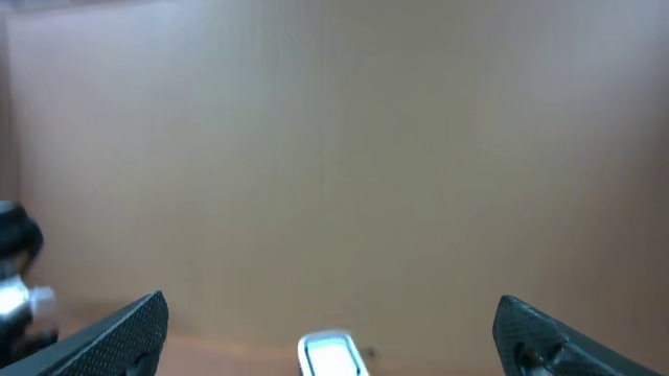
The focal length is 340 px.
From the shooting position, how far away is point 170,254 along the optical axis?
74.5 cm

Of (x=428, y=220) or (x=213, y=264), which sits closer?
(x=428, y=220)

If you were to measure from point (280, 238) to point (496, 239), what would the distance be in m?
0.40

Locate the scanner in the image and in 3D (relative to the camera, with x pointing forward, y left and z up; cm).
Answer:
(331, 357), at (51.6, -0.1, -26.0)

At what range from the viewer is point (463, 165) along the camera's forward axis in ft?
1.93

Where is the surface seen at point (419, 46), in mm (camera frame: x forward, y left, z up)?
(596, -156, 249)

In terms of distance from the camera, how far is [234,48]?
2.238 feet

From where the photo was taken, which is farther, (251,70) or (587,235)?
(251,70)

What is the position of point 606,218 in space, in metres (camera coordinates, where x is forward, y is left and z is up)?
(0.537, -0.441, -0.050)

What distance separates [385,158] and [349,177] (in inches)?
2.94

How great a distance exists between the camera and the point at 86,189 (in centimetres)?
79.3

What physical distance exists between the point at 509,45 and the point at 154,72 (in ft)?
2.31

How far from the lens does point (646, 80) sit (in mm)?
515

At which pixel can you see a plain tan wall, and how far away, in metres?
(335, 157), 0.644 metres

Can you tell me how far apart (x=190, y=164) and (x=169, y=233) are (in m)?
0.16

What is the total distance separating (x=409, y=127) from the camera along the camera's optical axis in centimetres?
60.8

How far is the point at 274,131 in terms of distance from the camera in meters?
0.67

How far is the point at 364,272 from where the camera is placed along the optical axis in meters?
0.64

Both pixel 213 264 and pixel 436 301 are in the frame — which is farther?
pixel 213 264
